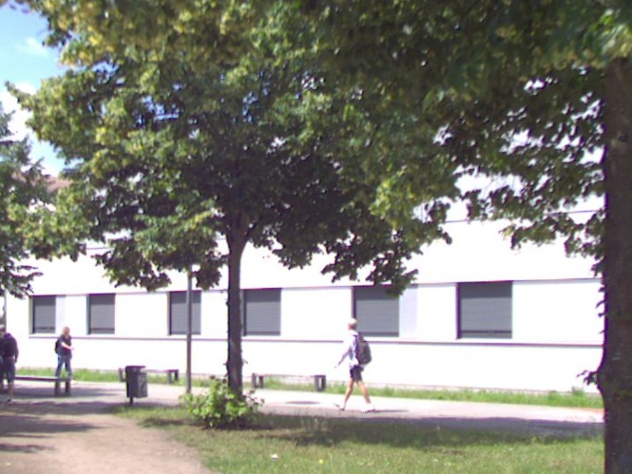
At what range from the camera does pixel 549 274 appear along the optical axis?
24.9 meters

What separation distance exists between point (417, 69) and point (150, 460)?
618 centimetres

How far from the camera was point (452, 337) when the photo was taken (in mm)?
26260

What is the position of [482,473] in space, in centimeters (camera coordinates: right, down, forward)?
(162, 229, 967)

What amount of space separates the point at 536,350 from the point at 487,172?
1801 centimetres

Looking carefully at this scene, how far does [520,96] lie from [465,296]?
19.8 metres

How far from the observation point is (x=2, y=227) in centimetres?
1680

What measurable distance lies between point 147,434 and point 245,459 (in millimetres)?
3252

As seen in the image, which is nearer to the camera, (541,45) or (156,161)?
(541,45)

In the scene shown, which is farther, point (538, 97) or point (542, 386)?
point (542, 386)

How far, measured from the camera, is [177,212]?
13947mm

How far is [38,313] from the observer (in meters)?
35.5

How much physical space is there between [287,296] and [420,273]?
44.2 feet

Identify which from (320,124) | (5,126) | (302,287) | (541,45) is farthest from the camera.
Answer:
(302,287)

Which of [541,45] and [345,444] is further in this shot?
[345,444]

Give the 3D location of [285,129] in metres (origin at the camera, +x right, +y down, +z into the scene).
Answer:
(-0.41, -1.31, 12.17)

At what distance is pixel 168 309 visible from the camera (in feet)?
105

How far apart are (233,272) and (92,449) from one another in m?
3.57

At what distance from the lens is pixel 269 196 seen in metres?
12.3

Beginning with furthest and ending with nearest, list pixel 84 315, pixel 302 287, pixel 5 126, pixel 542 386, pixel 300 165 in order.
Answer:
pixel 84 315
pixel 302 287
pixel 542 386
pixel 5 126
pixel 300 165

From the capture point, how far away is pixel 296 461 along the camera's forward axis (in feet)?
33.3

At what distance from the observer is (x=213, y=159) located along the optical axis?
13362 mm

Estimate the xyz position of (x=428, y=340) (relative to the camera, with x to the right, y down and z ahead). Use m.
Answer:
(2.98, 2.77, 26.58)
